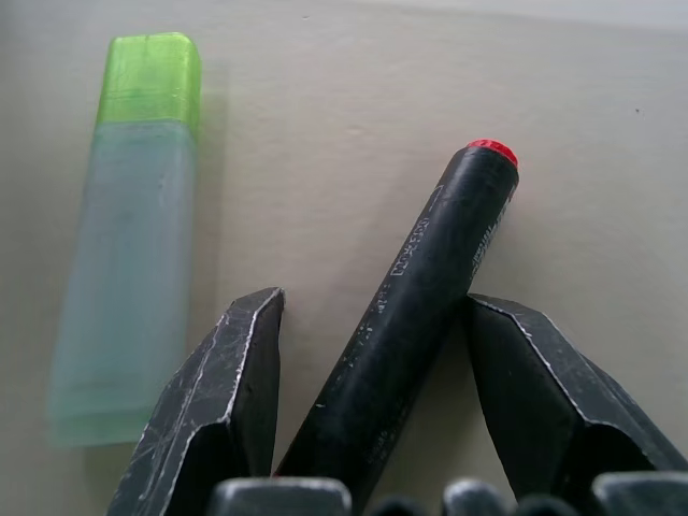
<question>Which is further off, the point at (398, 77) or the red marker at (414, 312)?</question>
<answer>the point at (398, 77)</answer>
<question>The point at (91, 189) and the point at (360, 34): which of them is farther from the lens?</question>
<answer>the point at (360, 34)</answer>
<question>Tell me the distance between the point at (243, 197) and the red marker at (414, 312).</question>
<answer>approximately 5.8 cm</answer>
<question>Measure the straight-line distance from the point at (360, 34) to the point at (398, 77).</question>
<answer>approximately 2.1 cm</answer>
<question>Next, the distance between the point at (198, 133) and the point at (328, 335).</question>
<answer>approximately 7.0 cm</answer>
<question>Along the viewing direction, how far away is the point at (243, 197)?</question>
<answer>approximately 11.6 cm</answer>
<question>Can you measure the point at (85, 473) to the point at (91, 189)?</question>
<answer>approximately 6.2 cm</answer>
